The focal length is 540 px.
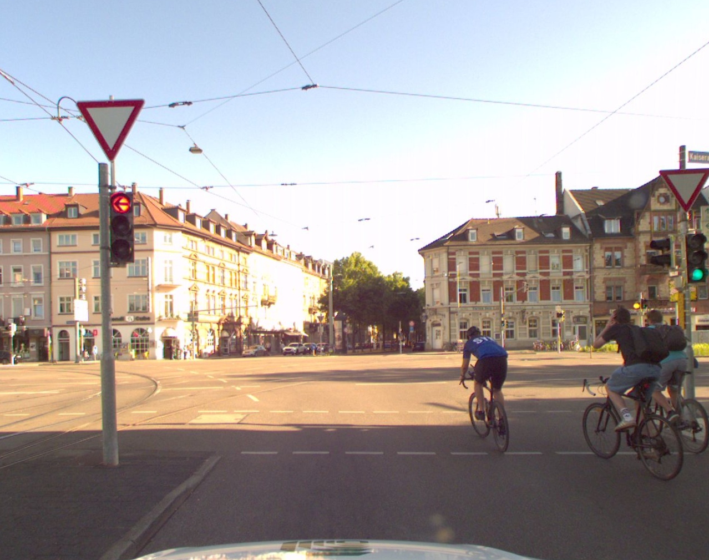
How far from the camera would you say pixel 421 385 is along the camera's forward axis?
16154 mm

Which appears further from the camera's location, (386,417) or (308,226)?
(308,226)

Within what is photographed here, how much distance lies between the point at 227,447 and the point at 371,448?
196 cm

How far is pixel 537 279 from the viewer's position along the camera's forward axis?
59.2 metres

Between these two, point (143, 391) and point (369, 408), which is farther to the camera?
point (143, 391)

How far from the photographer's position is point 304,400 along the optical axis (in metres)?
12.4

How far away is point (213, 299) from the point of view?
218ft

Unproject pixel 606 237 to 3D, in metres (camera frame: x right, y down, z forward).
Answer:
(26.40, -4.23, 59.74)

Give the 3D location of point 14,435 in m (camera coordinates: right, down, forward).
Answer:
(-5.39, 2.42, 7.97)

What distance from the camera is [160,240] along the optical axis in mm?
57582

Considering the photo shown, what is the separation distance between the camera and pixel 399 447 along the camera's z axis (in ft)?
24.0

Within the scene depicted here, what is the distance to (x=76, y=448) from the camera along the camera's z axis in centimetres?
686

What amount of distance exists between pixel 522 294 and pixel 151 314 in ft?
131

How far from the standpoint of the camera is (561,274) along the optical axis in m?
59.4

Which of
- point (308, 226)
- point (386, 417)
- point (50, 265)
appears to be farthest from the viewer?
point (50, 265)

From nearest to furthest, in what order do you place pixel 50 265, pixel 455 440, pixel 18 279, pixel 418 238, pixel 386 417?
1. pixel 455 440
2. pixel 386 417
3. pixel 418 238
4. pixel 50 265
5. pixel 18 279

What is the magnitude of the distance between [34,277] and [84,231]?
7449mm

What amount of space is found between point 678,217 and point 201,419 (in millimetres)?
63197

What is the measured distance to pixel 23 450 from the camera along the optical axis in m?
6.74

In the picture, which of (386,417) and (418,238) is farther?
(418,238)

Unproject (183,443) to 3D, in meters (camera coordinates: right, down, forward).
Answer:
(-2.41, 2.26, 7.22)

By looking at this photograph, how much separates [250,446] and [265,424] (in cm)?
173

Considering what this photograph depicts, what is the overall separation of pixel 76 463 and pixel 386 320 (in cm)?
7409
